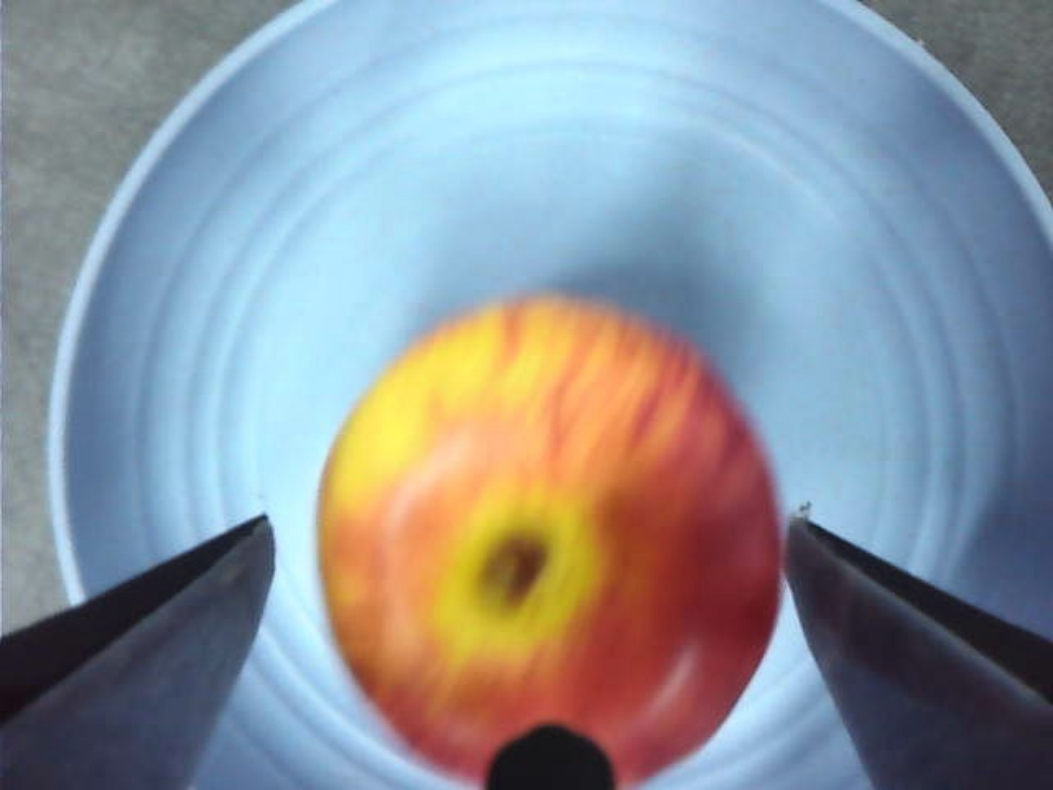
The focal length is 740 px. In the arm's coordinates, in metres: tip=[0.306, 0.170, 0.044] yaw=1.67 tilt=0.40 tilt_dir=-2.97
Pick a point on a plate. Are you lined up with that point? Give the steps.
Plate: at (543, 148)
Going straight down, the gripper lands at: (539, 535)
Offset right in the image ~ -0.001 m
Offset up in the image ~ 0.080 m
Image right, in the arm's axes = (cos(yaw), sin(yaw)) = (cos(1.67), sin(1.67)) = (-0.099, 0.995)
Image up, in the arm's axes = (-sin(yaw), cos(yaw)) = (-0.995, -0.099)
Move = offset right * image right + offset up * image up = -0.001 * (-0.099, 0.995) + 0.080 * (-0.995, -0.099) = (-0.080, -0.009) m
New position = tip + move = (0.306, 0.170) + (-0.080, -0.009) = (0.226, 0.161) m
Distance to move = sqrt((-0.080)**2 + (-0.009)**2) = 0.081 m
Lined up (within 0.02 m)? 0.081 >= 0.02, so no
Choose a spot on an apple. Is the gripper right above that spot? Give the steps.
Apple: at (550, 530)
Going straight down, the gripper lands at: (539, 535)
Offset right in the image ~ 0.002 m
Offset up in the image ~ 0.006 m
Image right, in the arm's axes = (cos(yaw), sin(yaw)) = (cos(1.67), sin(1.67)) = (-0.099, 0.995)
Image up, in the arm's axes = (-sin(yaw), cos(yaw)) = (-0.995, -0.099)
Move = offset right * image right + offset up * image up = 0.002 * (-0.099, 0.995) + 0.006 * (-0.995, -0.099) = (-0.006, 0.001) m
New position = tip + move = (0.306, 0.170) + (-0.006, 0.001) = (0.300, 0.171) m
Distance to move = sqrt((-0.006)**2 + 0.001**2) = 0.006 m
Lined up (within 0.02 m)? 0.006 < 0.02, so yes
